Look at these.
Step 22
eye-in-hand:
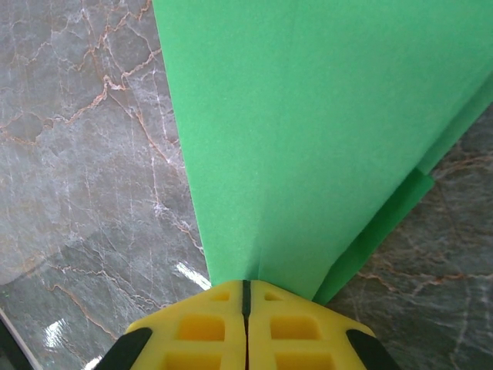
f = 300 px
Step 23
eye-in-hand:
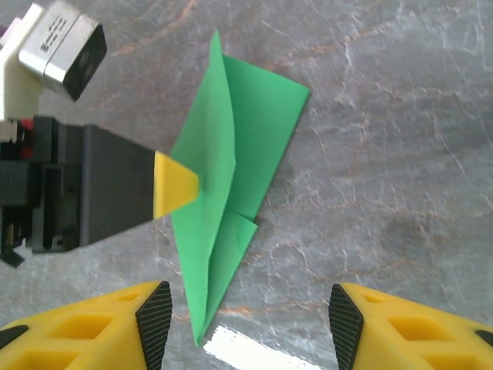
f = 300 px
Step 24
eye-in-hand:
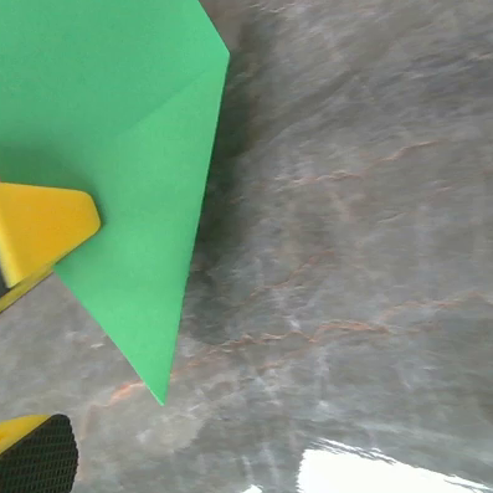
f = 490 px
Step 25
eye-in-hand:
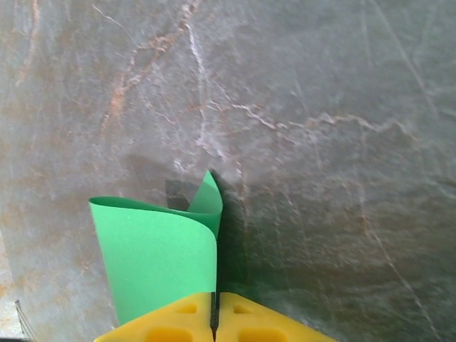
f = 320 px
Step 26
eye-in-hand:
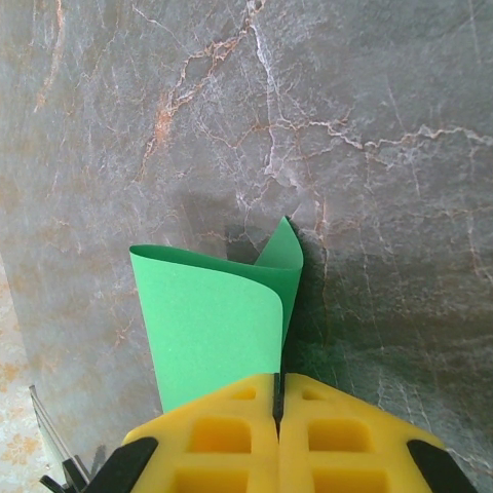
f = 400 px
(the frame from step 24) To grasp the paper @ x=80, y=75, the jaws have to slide left.
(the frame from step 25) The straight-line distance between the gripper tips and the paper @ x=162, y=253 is 3.6 cm.
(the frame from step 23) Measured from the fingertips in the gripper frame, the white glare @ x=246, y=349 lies 0.2 cm to the left, 11.0 cm down and 5.9 cm forward.
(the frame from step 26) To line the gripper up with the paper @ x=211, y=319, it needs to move 2.2 cm to the left.
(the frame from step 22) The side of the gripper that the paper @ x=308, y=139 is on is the right.
